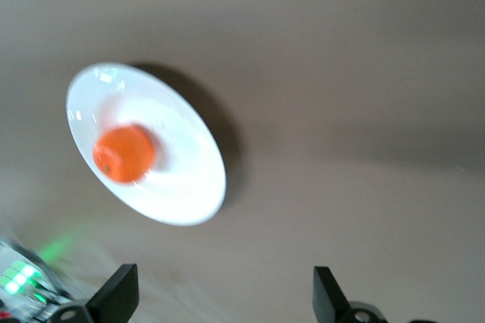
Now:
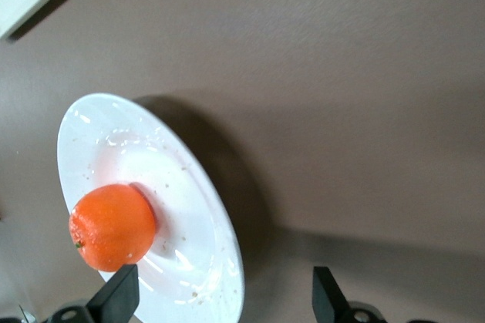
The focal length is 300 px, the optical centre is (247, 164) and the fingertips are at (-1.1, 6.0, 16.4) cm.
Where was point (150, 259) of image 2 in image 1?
[151, 173]
